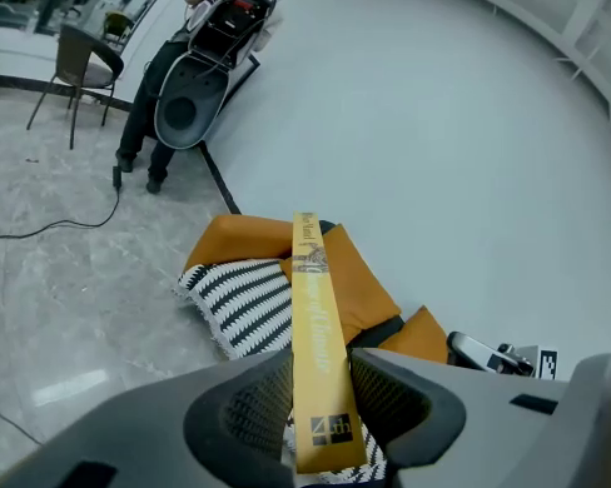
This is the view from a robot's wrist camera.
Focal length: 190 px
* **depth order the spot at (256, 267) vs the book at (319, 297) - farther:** spot at (256, 267)
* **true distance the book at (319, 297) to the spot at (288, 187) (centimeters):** 116.8
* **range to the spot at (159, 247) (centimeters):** 85.6
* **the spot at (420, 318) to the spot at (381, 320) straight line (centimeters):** 23.0
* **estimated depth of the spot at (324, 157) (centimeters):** 110.2
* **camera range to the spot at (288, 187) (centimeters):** 121.6
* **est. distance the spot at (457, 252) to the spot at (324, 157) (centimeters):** 91.8
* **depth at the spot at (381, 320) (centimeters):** 77.4
